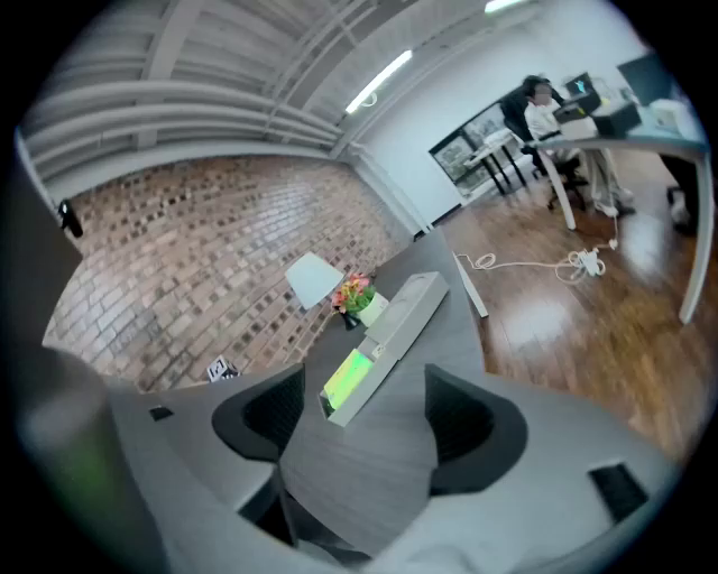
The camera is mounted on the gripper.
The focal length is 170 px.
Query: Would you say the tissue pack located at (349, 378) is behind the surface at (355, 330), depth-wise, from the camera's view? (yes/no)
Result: no
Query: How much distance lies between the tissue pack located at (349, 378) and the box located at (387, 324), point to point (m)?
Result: 0.160
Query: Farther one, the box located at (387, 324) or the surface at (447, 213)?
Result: surface at (447, 213)
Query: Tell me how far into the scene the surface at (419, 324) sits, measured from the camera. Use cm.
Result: 39.0
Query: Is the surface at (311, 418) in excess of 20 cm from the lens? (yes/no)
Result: yes
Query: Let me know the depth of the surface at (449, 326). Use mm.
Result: 342
